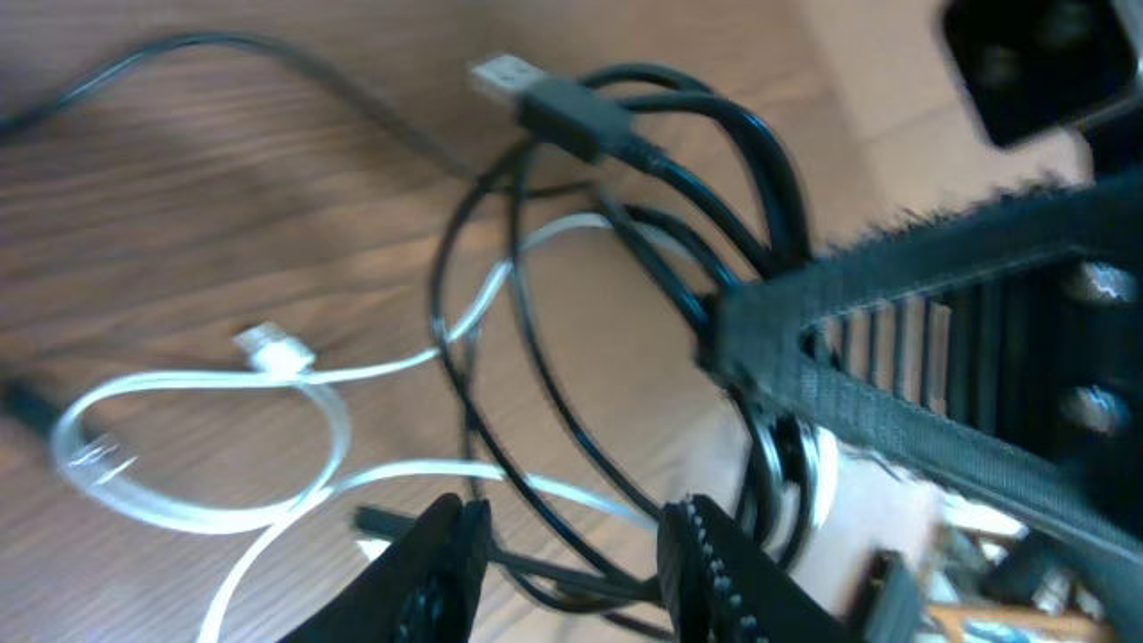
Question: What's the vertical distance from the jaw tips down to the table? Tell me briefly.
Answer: The tool tip's height over the table is 18.8 cm.

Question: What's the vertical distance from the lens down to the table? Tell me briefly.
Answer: The lens's height over the table is 26.8 cm.

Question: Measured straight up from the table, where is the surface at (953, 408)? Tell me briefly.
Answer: The surface at (953, 408) is 22.9 cm above the table.

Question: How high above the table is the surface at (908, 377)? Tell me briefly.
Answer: The surface at (908, 377) is 22.5 cm above the table.

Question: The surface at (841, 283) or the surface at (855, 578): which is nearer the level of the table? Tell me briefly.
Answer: Of the surface at (841, 283) and the surface at (855, 578), the surface at (855, 578) is lower.

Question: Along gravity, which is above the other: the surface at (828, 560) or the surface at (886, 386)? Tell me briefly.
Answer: The one that's higher is the surface at (886, 386).

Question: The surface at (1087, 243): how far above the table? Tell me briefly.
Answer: Relative to the table, the height of the surface at (1087, 243) is 25.2 cm.

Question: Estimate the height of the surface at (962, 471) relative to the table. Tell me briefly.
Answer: The surface at (962, 471) is 22.9 cm above the table.

